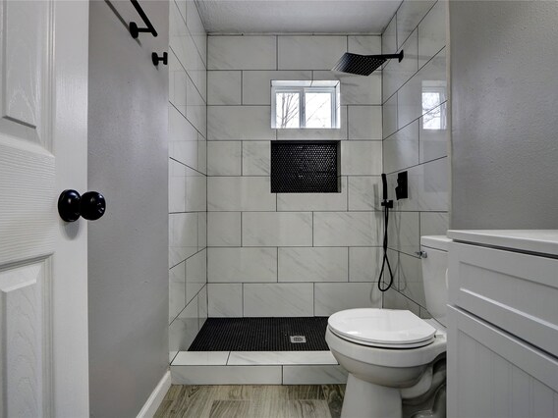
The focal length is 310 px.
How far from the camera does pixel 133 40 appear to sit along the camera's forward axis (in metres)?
1.25

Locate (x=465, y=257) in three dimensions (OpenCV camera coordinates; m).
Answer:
(0.49, 0.13, 0.82)

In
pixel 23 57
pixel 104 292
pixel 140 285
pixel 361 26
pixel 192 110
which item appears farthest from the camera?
pixel 361 26

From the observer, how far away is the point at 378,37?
8.48ft

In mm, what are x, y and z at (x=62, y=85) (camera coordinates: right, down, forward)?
(-404, -230, 575)

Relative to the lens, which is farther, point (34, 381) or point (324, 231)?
point (324, 231)

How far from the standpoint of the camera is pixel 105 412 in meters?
1.03

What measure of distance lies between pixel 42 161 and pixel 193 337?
184 cm

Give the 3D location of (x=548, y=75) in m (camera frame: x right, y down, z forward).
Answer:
(0.89, -0.44, 1.03)

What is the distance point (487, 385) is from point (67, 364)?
2.95ft

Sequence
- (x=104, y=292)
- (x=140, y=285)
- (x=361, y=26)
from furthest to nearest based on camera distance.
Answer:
(x=361, y=26), (x=140, y=285), (x=104, y=292)

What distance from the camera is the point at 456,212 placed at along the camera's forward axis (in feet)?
4.93

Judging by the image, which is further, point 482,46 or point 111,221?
point 482,46

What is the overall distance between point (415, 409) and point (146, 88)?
1865 mm

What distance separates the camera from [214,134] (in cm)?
254

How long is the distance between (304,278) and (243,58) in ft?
6.20

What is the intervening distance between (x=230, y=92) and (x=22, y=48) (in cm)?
220

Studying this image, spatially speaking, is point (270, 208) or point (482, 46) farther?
point (270, 208)

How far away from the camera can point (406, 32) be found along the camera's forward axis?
207 cm

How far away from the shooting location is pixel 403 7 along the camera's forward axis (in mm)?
2152

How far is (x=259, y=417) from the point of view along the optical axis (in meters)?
1.49

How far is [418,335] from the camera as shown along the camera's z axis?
4.11 ft

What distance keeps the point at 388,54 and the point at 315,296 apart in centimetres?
196
